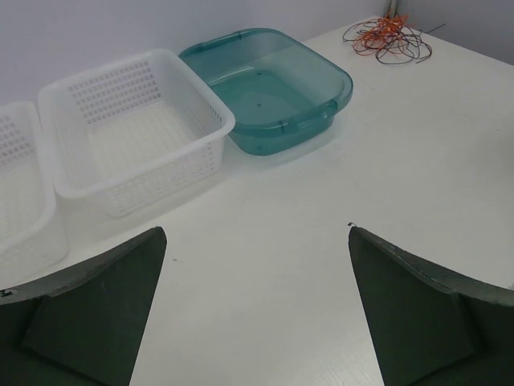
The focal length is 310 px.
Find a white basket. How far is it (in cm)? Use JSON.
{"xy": [136, 126], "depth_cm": 64.8}
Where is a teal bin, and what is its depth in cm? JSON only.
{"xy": [284, 92], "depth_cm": 67.6}
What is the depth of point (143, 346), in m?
0.375
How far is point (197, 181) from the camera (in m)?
0.525
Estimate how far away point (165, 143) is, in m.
0.603
